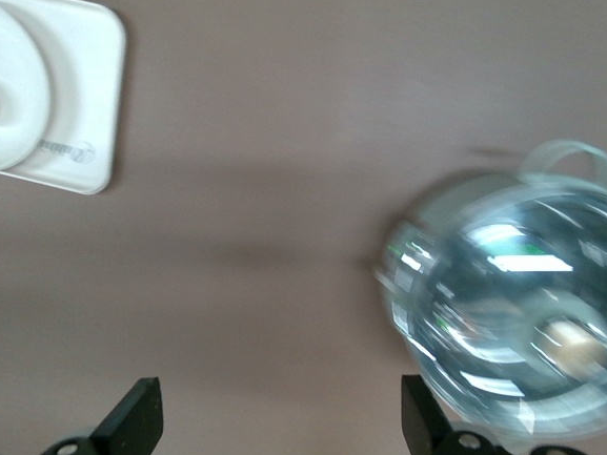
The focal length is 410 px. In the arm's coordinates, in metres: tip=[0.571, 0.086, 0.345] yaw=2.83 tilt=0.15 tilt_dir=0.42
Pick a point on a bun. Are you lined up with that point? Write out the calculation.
Bun: at (574, 349)
Spot straight below the gripper: (329, 223)
Error right in the image ≈ 0.204 m
Error up in the image ≈ -0.065 m
Image right, in the arm's axes = (cos(yaw), sin(yaw)) = (cos(2.83), sin(2.83)) = (-0.952, 0.307)
Image up, in the arm's axes = (-sin(yaw), cos(yaw)) = (-0.307, -0.952)
Move = error right × image right + error up × image up = 0.204 × (-0.952, 0.307) + (-0.065) × (-0.307, -0.952) = (-0.174, 0.125) m
Goal = tip + move = (0.571, 0.086) + (-0.174, 0.125) = (0.397, 0.211) m
Distance to move = √((-0.174)² + 0.125²) = 0.214 m
Lined up (within 0.02 m)? 0.214 ≥ 0.02, so no
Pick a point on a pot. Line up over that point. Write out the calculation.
Pot: at (517, 308)
Spot straight below the gripper: (329, 223)
Error right in the image ≈ 0.172 m
Error up in the image ≈ -0.047 m
Image right, in the arm's axes = (cos(yaw), sin(yaw)) = (cos(2.83), sin(2.83)) = (-0.952, 0.307)
Image up, in the arm's axes = (-sin(yaw), cos(yaw)) = (-0.307, -0.952)
Move = error right × image right + error up × image up = 0.172 × (-0.952, 0.307) + (-0.047) × (-0.307, -0.952) = (-0.149, 0.098) m
Goal = tip + move = (0.571, 0.086) + (-0.149, 0.098) = (0.422, 0.184) m
Distance to move = √((-0.149)² + 0.098²) = 0.178 m
Already lined up (within 0.02 m)? 0.178 ≥ 0.02, so no
